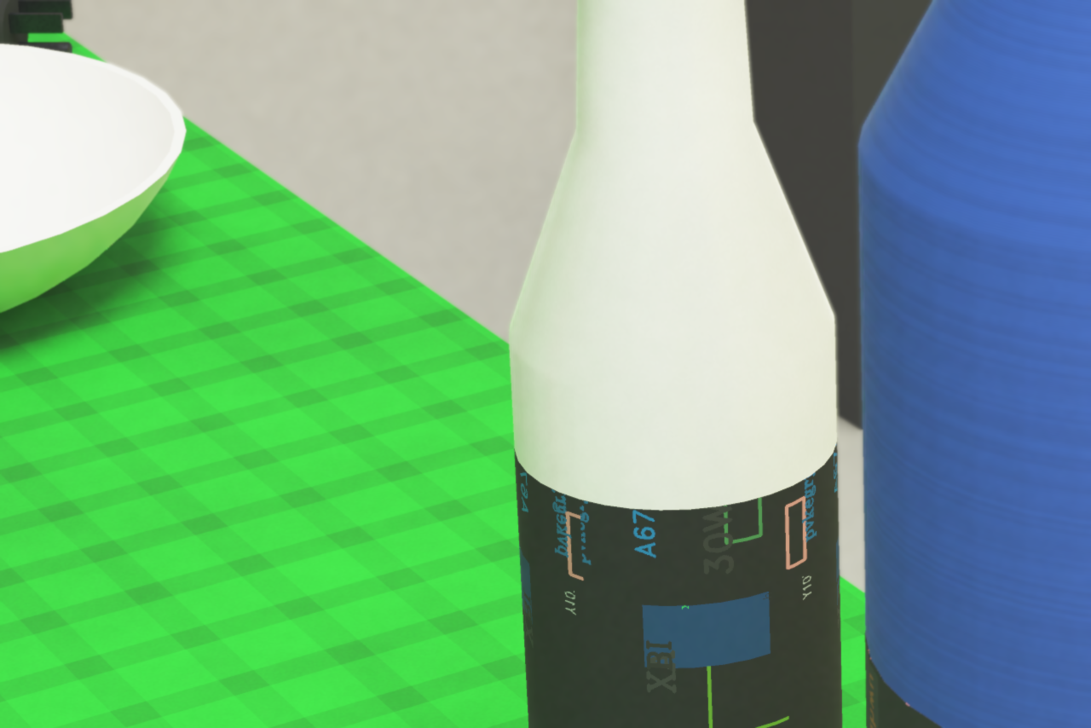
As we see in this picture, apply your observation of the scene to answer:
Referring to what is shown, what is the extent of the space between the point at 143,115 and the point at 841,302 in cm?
196.8

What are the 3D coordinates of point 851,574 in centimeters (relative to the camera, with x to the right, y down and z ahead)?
(21.3, 14.6, 294.7)

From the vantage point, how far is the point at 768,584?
77.1 cm

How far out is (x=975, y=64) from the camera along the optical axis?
0.57 metres

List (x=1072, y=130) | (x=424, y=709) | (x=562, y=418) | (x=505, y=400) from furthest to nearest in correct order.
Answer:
(x=505, y=400), (x=424, y=709), (x=562, y=418), (x=1072, y=130)

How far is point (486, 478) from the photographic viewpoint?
3.426 feet

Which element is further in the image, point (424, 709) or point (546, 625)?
point (424, 709)

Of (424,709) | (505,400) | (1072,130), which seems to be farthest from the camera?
(505,400)

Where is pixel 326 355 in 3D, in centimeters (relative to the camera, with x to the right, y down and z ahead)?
(-5.8, -0.2, 111.8)

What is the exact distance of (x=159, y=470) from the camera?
41.60 inches

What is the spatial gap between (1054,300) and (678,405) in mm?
196

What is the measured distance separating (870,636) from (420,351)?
506 millimetres

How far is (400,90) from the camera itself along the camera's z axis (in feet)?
12.72

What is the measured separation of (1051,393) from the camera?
56.7cm

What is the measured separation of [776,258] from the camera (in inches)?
29.86

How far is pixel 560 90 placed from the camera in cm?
386.0

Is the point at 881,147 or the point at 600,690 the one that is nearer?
the point at 881,147

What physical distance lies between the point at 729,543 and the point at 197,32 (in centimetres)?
332.4

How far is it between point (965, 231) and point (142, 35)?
3.52m

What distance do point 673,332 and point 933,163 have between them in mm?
181

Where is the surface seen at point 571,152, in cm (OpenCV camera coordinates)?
(0.5, -3.8, 76.2)

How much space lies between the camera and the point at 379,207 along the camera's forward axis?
3.62 m
